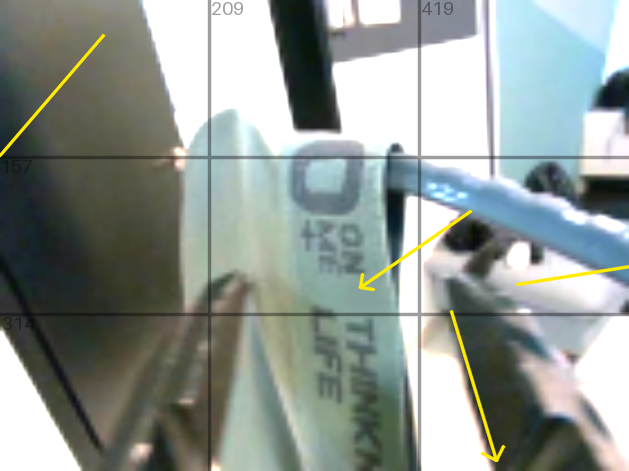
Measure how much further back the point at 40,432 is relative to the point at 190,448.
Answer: about 26.6 inches
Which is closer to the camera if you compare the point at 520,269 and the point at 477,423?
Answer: the point at 477,423
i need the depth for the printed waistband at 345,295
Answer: about 3.9 inches
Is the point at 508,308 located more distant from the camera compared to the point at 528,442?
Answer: yep
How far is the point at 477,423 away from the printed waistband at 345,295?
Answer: about 1.5 inches
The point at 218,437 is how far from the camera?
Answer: about 2.9 inches
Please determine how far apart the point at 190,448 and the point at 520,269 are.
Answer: about 46.0 inches
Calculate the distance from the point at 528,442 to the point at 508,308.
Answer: about 1.1 inches
